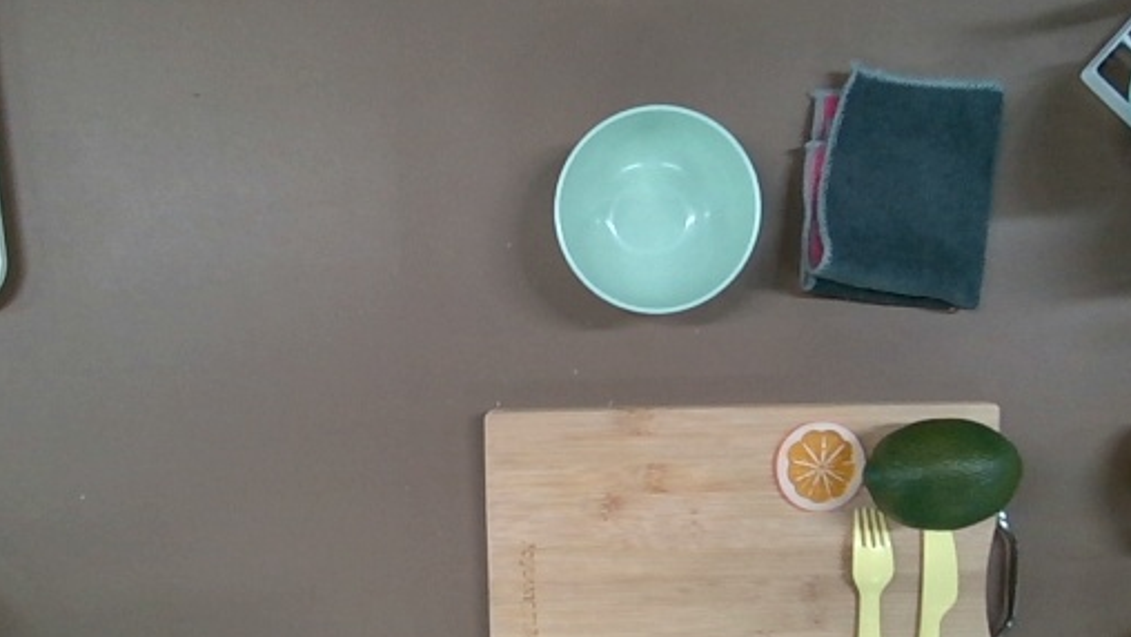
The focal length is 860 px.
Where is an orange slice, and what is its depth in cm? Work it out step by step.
Position in the image: (820, 457)
Opposite edges: (820, 422), (820, 508)
Span in pixels = 508 - 422 = 86 px
Physical span ≈ 5.6 cm
Depth = focal length × physical span / span in pixels = 860 × 5.6 / 86 = 56.0 cm
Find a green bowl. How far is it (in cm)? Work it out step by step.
Position in the image: (655, 194)
Opposite edges: (657, 105), (657, 312)
Span in pixels = 312 - 105 = 207 px
Physical span ≈ 12.2 cm
Depth = focal length × physical span / span in pixels = 860 × 12.2 / 207 = 50.7 cm
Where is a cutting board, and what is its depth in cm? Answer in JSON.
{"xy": [655, 569], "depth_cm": 56.2}
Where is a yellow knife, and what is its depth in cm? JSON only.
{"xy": [938, 544], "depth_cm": 55.0}
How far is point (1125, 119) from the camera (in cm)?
53.4
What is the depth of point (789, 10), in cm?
53.9
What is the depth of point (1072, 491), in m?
0.56
